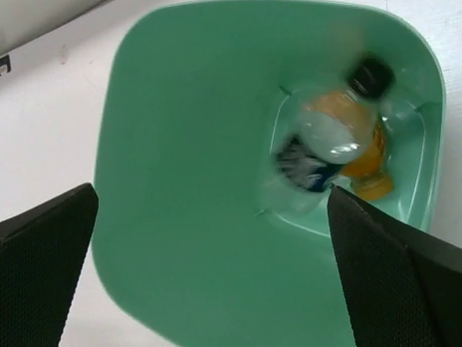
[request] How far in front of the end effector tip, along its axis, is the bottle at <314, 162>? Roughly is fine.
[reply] Roughly 4in
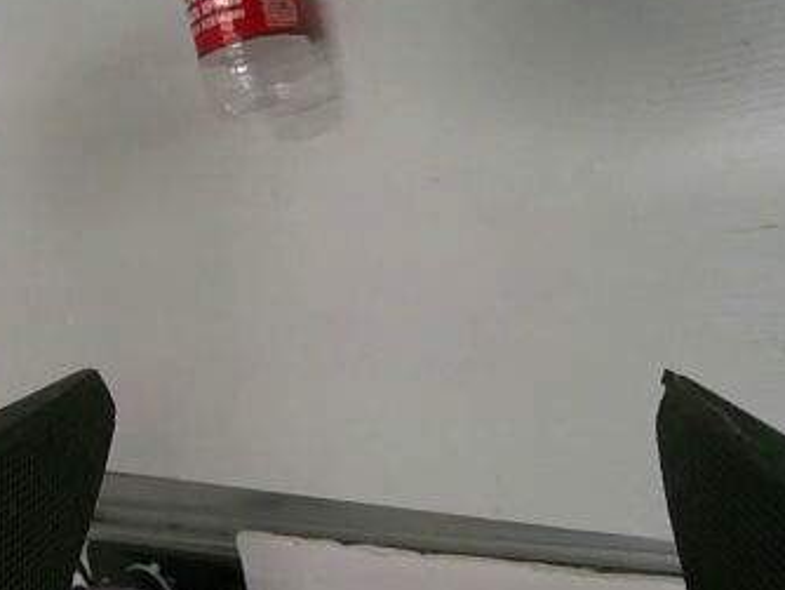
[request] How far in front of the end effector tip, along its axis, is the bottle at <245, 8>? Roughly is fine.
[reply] Roughly 13in
